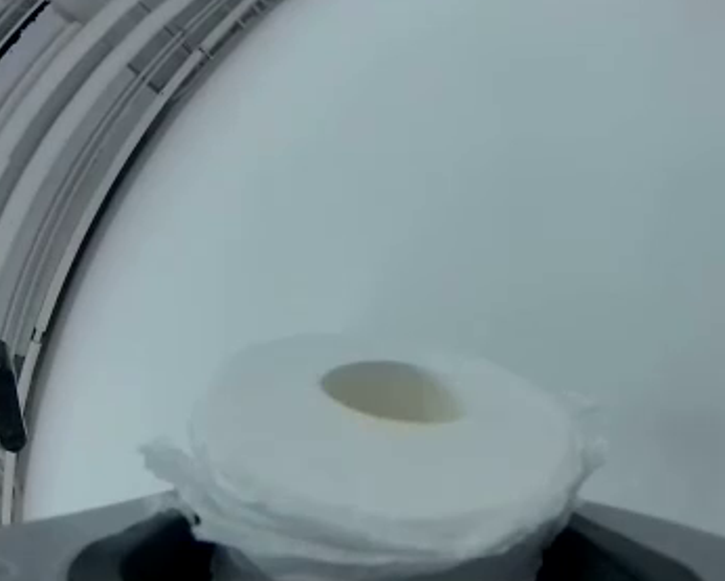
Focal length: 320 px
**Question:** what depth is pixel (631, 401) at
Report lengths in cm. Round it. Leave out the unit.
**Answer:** 19

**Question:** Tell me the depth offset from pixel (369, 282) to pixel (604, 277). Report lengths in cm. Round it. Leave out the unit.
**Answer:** -12

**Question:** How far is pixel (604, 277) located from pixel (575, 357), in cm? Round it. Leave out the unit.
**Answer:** 8

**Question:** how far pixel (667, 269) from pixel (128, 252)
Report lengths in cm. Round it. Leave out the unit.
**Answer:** 114

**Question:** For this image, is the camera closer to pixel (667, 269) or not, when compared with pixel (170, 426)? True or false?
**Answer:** true

